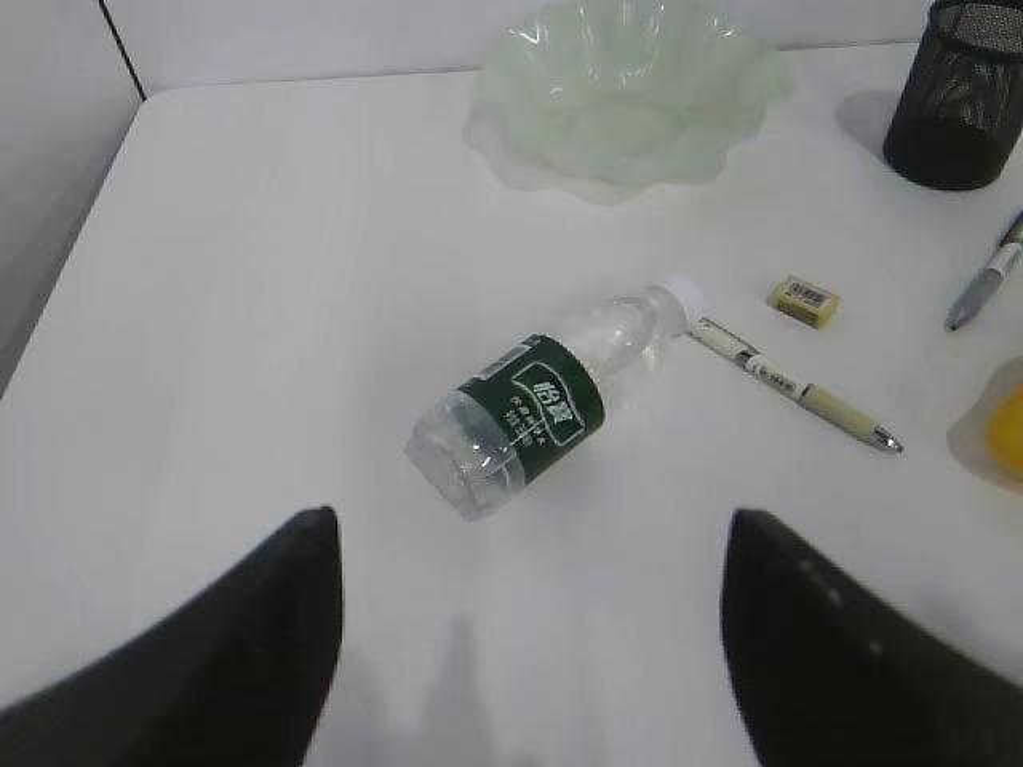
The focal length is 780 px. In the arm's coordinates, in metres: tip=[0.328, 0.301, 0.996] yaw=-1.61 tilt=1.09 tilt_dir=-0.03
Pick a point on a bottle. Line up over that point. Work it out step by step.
Bottle: at (520, 414)
Going straight down, the gripper lands: below the image
Offset right in the image ≈ -0.004 m
Offset up in the image ≈ 0.167 m
Image right, in the arm's axes = (cos(yaw), sin(yaw)) = (cos(-1.61), sin(-1.61)) = (-0.039, -0.999)
Image up, in the arm's axes = (-sin(yaw), cos(yaw)) = (0.999, -0.039)
Move = offset right × image right + offset up × image up = -0.004 × (-0.039, -0.999) + 0.167 × (0.999, -0.039) = (0.167, -0.003) m
New position = tip + move = (0.328, 0.301) + (0.167, -0.003) = (0.495, 0.298) m
Distance to move = √(0.167² + (-0.003)²) = 0.167 m
Lined up before the move (within 0.02 m)? 0.167 ≥ 0.02, so no
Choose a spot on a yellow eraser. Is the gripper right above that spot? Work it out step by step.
Yellow eraser: at (796, 296)
Going straight down, the gripper lands: below the image
Offset right in the image ≈ 0.158 m
Offset up in the image ≈ 0.281 m
Image right, in the arm's axes = (cos(yaw), sin(yaw)) = (cos(-1.61), sin(-1.61)) = (-0.039, -0.999)
Image up, in the arm's axes = (-sin(yaw), cos(yaw)) = (0.999, -0.039)
Move = offset right × image right + offset up × image up = 0.158 × (-0.039, -0.999) + 0.281 × (0.999, -0.039) = (0.275, -0.169) m
New position = tip + move = (0.328, 0.301) + (0.275, -0.169) = (0.603, 0.132) m
Distance to move = √(0.275² + (-0.169)²) = 0.323 m
Lined up (within 0.02 m)? 0.323 ≥ 0.02, so no
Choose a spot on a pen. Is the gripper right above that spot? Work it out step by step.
Pen: at (808, 395)
Going straight down, the gripper lands: below the image
Offset right in the image ≈ 0.150 m
Offset up in the image ≈ 0.212 m
Image right, in the arm's axes = (cos(yaw), sin(yaw)) = (cos(-1.61), sin(-1.61)) = (-0.039, -0.999)
Image up, in the arm's axes = (-sin(yaw), cos(yaw)) = (0.999, -0.039)
Move = offset right × image right + offset up × image up = 0.150 × (-0.039, -0.999) + 0.212 × (0.999, -0.039) = (0.206, -0.158) m
New position = tip + move = (0.328, 0.301) + (0.206, -0.158) = (0.534, 0.143) m
Distance to move = √(0.206² + (-0.158)²) = 0.260 m
Lined up (within 0.02 m)? 0.260 ≥ 0.02, so no
